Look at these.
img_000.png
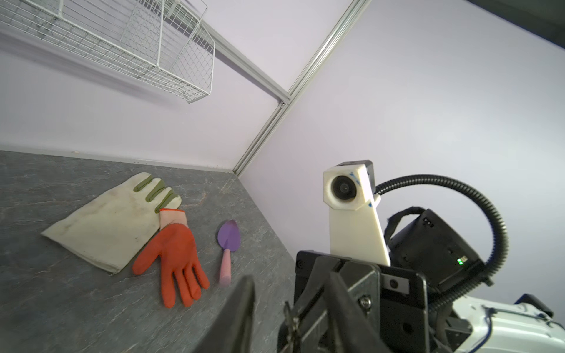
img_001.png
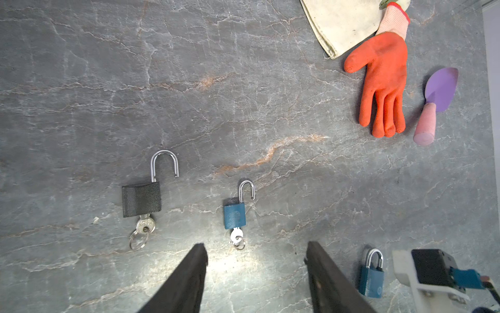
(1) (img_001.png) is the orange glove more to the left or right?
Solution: Right
